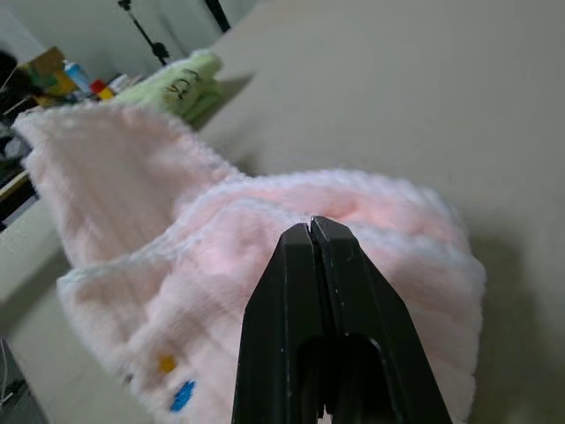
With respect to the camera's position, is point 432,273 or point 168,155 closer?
point 432,273

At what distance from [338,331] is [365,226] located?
6.9 cm

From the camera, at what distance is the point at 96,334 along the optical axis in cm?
13.0

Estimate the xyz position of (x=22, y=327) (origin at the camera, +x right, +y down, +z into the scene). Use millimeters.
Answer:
(-230, 103, 304)

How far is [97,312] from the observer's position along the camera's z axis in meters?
0.136

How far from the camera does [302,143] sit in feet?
0.929

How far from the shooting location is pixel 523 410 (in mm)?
101

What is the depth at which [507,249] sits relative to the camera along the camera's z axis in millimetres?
138

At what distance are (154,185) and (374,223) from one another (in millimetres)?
161

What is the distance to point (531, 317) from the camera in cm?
11.7

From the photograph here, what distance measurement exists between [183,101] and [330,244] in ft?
1.295

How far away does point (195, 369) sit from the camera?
0.117 meters

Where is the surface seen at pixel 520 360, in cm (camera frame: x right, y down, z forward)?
(7.7, 4.8, 11.0)

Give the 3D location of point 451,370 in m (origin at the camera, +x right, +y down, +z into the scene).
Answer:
(0.046, 0.043, 0.092)

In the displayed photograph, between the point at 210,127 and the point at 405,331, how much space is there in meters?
0.391

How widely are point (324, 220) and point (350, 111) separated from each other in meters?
0.210

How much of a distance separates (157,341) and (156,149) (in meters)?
0.165

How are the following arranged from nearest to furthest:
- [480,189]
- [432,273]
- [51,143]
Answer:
1. [432,273]
2. [480,189]
3. [51,143]

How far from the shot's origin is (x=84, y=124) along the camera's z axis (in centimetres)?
22.9

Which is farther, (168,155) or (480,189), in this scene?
(168,155)

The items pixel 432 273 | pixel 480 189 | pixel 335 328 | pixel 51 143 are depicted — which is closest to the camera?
pixel 335 328

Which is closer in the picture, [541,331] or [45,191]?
[541,331]

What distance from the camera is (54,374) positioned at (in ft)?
0.768
